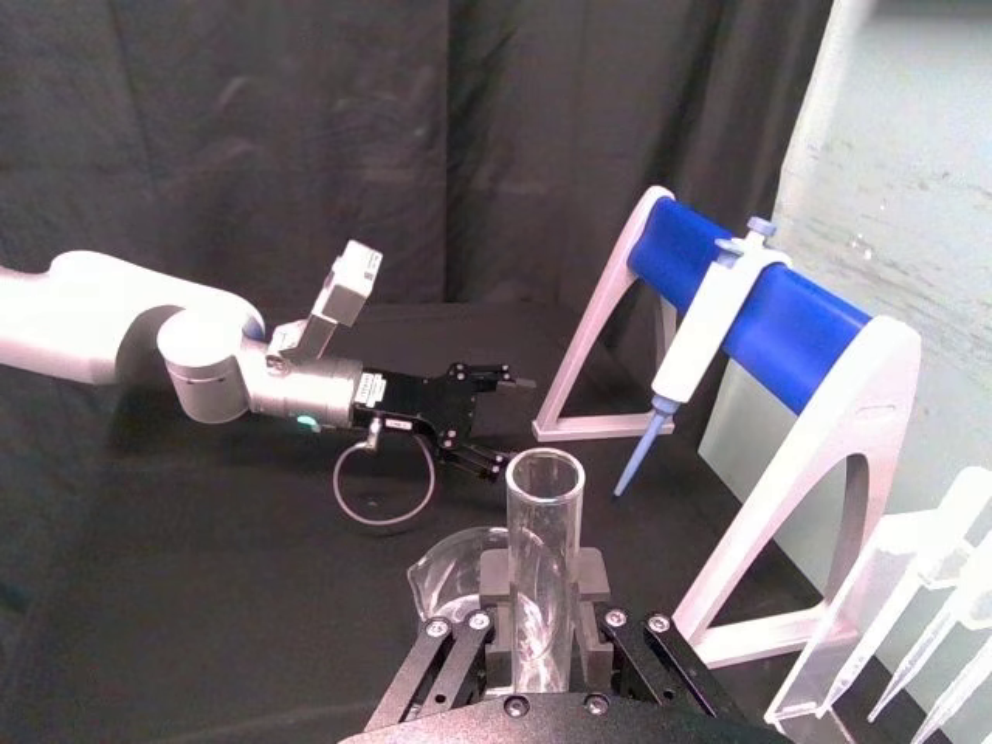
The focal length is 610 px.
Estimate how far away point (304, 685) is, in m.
0.403
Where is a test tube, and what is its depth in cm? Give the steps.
Location: (546, 479)
Edges: (509, 570), (575, 570)
Apparent size = 575 - 509 = 66 px
Real size ≈ 1.5 cm
Depth = focal length × real size / apparent size = 610 × 1.5 / 66 = 13.9 cm
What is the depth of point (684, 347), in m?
0.432
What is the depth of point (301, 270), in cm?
86.5
